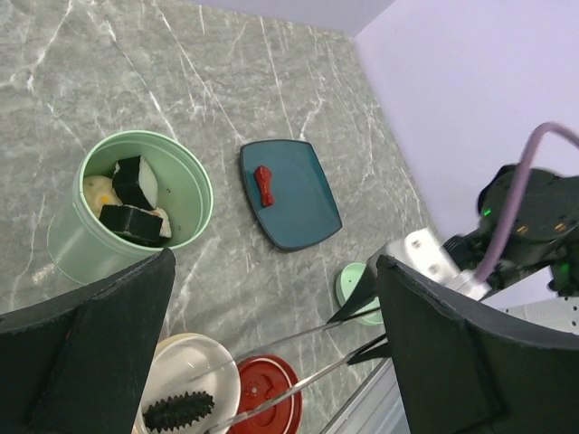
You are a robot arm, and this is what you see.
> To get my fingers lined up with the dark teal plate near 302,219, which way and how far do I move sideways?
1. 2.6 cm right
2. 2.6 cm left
1. 2.6 cm right
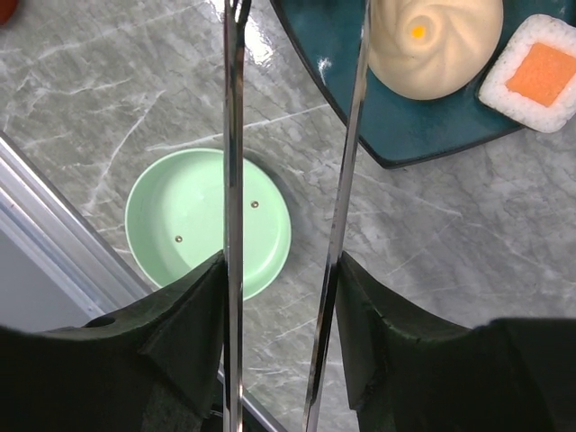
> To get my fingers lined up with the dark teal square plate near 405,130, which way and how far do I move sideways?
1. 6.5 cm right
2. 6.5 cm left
1. 6.5 cm right
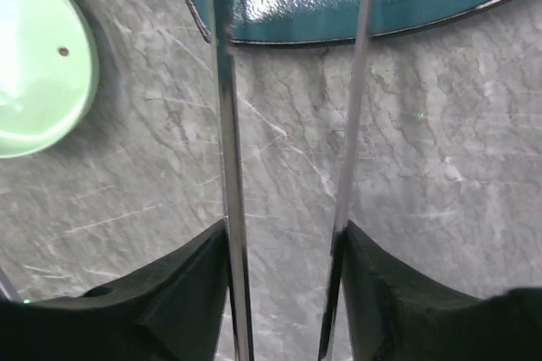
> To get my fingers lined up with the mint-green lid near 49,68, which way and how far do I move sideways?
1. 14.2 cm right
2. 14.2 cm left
2. 14.2 cm left
